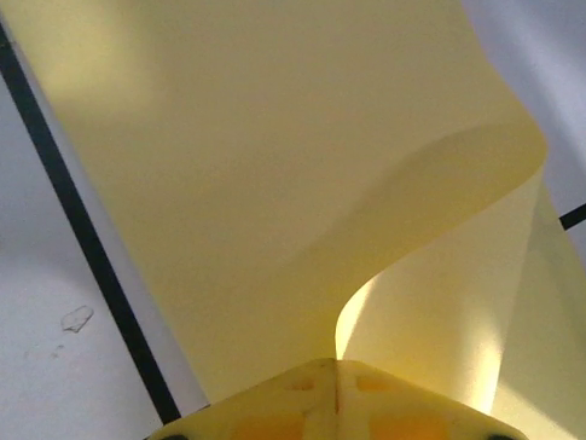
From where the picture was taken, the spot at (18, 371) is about 97 millimetres away.
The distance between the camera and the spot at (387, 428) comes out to 72 millimetres.
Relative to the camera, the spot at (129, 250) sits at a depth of 102 millimetres.
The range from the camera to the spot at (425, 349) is 112 millimetres.
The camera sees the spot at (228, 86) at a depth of 107 millimetres.
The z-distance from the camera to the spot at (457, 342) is 113 millimetres.
